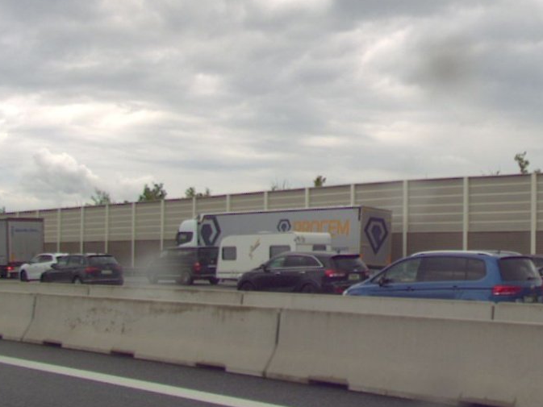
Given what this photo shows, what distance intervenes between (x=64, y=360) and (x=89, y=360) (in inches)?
22.8

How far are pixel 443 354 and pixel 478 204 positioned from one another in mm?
37625

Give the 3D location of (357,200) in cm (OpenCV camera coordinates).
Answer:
(537, -17, 4952)

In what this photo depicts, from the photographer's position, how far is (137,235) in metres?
66.9

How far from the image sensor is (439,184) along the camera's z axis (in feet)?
149

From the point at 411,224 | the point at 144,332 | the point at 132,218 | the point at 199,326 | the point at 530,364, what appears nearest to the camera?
the point at 530,364

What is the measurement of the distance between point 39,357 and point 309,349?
5.00 meters

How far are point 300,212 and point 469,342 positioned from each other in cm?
3769

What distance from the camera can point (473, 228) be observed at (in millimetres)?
43869

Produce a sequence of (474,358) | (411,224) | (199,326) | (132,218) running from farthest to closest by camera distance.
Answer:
(132,218) > (411,224) > (199,326) > (474,358)

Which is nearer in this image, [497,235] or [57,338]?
[57,338]

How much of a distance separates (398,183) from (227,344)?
125ft

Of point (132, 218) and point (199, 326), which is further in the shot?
point (132, 218)

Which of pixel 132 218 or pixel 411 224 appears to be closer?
pixel 411 224

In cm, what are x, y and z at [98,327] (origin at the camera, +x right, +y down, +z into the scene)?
(-253, 180, 1224)

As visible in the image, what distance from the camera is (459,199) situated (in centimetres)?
4465

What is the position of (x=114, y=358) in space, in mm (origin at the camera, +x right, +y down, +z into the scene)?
(-2175, 2116, 11538)

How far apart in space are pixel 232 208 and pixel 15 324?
4415 cm

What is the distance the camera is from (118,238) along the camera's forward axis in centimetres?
6902

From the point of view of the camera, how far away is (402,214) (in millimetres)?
46958

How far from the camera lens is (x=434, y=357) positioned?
7610mm

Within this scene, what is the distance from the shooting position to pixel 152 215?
6559 centimetres

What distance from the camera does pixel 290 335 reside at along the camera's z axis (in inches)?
362
